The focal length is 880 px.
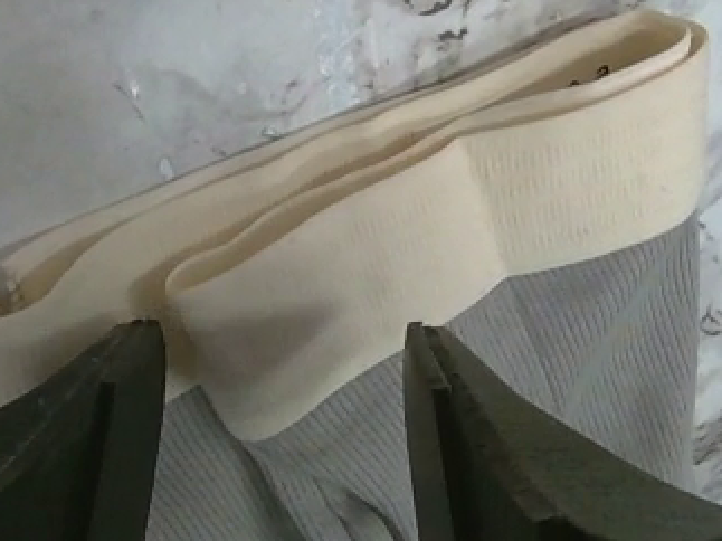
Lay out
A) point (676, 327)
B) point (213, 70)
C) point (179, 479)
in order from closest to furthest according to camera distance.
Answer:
point (213, 70), point (179, 479), point (676, 327)

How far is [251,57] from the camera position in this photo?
15.4cm

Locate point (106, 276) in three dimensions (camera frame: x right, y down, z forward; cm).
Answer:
(-4.3, 0.1, 14.6)

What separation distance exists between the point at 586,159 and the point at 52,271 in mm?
102

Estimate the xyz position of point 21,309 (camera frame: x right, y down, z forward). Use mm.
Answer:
(-55, 6, 140)

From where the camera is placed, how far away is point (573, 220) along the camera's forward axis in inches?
7.03

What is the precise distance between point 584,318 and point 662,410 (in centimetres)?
4.3

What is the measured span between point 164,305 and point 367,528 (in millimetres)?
67

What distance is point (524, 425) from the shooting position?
0.323 feet

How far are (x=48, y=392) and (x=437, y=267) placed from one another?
0.09 meters

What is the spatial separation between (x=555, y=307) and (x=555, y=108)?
47 millimetres

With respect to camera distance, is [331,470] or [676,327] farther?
[676,327]

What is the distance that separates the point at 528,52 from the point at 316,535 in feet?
0.36

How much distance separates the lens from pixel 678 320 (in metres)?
0.21

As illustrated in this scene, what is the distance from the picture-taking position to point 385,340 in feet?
0.55

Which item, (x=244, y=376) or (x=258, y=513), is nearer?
(x=244, y=376)

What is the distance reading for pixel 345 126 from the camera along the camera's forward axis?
0.550ft

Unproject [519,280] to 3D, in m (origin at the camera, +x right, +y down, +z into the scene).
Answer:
(0.033, 0.002, 0.187)

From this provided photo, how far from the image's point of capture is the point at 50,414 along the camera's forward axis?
0.324 ft

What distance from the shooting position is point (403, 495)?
184 millimetres

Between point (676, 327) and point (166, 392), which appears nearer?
point (166, 392)

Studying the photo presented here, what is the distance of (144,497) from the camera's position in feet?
0.43

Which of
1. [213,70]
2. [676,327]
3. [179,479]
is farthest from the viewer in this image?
[676,327]
